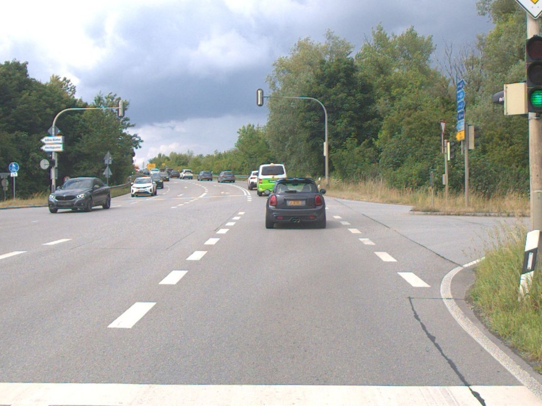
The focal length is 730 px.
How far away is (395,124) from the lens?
52258 mm

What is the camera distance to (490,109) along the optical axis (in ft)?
138

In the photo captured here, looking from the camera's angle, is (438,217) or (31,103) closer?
(438,217)

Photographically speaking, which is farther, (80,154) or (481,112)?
(80,154)

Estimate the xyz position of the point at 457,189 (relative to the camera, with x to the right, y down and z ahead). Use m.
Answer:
(9.68, -0.68, 37.86)

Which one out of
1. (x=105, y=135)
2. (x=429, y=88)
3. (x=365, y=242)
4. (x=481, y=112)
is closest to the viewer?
(x=365, y=242)

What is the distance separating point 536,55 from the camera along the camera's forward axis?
127ft

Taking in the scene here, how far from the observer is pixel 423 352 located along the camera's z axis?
6.48m

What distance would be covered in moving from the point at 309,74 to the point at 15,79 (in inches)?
1235

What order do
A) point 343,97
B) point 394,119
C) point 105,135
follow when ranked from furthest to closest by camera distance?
point 105,135, point 343,97, point 394,119

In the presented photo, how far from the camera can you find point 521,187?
37.5m

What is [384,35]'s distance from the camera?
6056 cm

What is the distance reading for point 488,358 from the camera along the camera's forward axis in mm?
6369

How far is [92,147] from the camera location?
74.7 meters

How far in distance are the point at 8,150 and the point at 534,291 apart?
6333 centimetres

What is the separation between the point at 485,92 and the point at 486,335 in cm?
4049

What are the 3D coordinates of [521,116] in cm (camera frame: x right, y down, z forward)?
(1311, -433, 3789)

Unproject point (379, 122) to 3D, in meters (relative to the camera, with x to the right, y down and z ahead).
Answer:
(8.66, -6.16, 58.13)

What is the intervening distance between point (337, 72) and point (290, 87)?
20.2 ft

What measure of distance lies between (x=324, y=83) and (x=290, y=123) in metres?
8.45

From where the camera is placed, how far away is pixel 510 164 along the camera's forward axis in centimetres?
3946

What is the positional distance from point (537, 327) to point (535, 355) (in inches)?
31.7

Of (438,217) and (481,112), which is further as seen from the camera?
(481,112)
